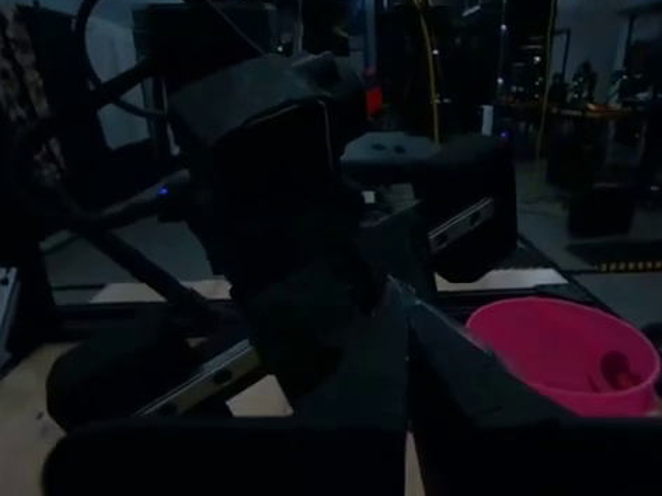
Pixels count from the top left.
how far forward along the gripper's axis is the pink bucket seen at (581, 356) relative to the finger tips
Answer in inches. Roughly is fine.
10 inches
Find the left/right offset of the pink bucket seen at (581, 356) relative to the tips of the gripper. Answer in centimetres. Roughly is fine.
right: 19 centimetres
